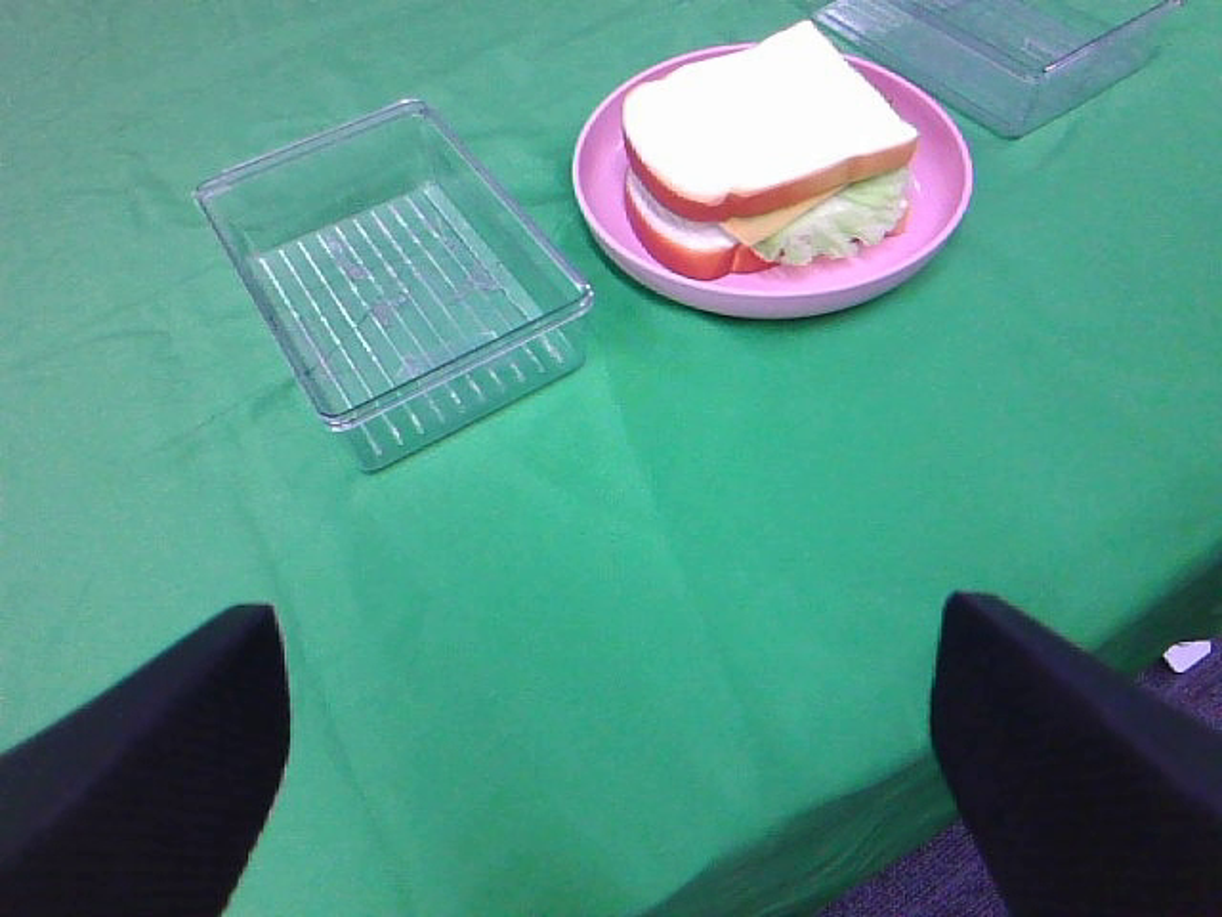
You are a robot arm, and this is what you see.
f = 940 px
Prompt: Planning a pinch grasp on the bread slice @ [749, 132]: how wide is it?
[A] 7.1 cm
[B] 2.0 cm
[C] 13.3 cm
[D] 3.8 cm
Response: [C] 13.3 cm

